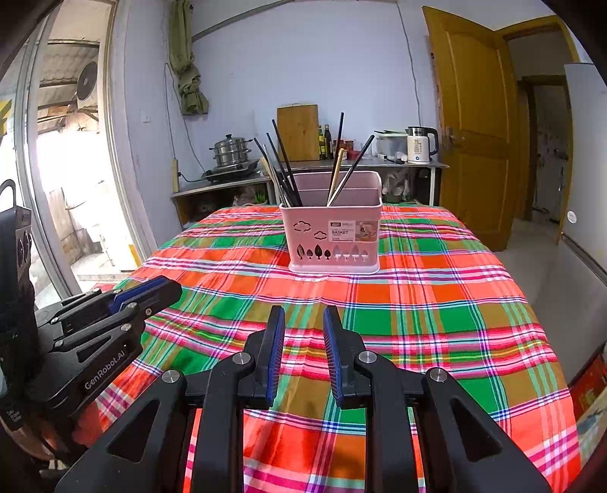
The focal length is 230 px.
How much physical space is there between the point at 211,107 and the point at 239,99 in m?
0.257

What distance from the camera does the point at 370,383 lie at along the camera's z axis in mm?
66

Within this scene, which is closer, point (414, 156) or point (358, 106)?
point (414, 156)

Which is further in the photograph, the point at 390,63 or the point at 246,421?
the point at 390,63

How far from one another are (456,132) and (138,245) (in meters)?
2.250

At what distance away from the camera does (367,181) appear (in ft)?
1.205

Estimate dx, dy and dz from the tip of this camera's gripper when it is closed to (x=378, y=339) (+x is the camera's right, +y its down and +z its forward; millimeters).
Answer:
(84, 58, 110)

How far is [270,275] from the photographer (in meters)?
0.371

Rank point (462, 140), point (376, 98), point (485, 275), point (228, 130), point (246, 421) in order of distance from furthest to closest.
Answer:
1. point (228, 130)
2. point (376, 98)
3. point (462, 140)
4. point (485, 275)
5. point (246, 421)

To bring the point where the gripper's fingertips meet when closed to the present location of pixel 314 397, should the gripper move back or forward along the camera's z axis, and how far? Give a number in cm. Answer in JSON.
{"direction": "forward", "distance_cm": 5.9}

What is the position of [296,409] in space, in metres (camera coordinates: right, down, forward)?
(-0.005, 0.140, 0.178)

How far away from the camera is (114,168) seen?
3.272ft

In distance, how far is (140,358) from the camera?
0.229 meters

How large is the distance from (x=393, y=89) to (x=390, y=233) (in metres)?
1.631

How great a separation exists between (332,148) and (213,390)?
5.831 ft

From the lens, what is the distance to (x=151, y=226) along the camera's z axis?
1258 millimetres

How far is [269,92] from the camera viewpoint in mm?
1481

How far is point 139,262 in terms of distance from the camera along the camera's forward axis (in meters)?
1.362

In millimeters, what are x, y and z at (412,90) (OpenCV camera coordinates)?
(863, -1285, 1338)

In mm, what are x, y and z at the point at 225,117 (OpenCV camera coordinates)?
(-614, -1109, 1586)

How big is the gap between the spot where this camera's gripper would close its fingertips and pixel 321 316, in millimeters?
158

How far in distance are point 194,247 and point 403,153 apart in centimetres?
148.5

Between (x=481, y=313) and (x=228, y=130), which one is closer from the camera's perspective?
(x=481, y=313)

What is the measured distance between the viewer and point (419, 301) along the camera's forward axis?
278mm

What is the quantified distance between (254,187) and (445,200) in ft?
4.349

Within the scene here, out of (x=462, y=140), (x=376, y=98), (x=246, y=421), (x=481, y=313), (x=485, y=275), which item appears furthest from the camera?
(x=376, y=98)

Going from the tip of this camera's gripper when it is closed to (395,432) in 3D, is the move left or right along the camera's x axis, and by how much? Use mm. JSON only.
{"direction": "right", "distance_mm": 23}
